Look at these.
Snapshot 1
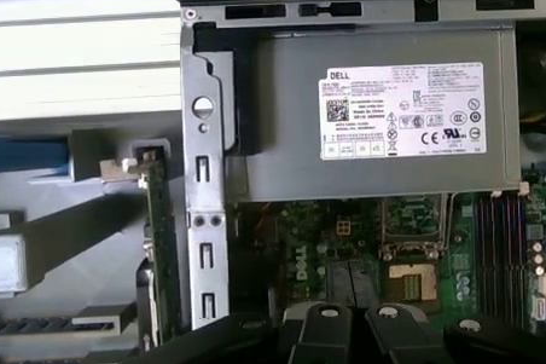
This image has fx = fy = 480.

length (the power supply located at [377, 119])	0.122 metres.
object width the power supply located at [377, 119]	0.079 metres.
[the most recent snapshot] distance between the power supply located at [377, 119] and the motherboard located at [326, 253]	0.175 metres.
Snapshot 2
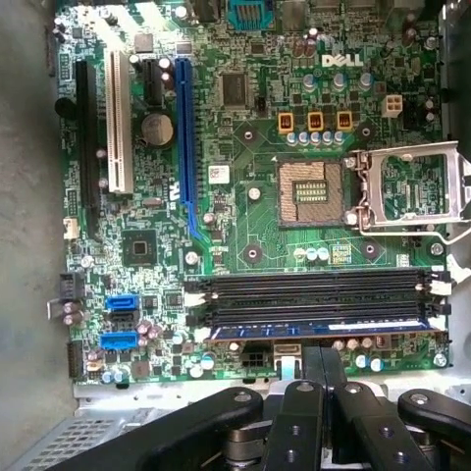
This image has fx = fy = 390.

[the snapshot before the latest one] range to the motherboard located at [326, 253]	0.366 metres.
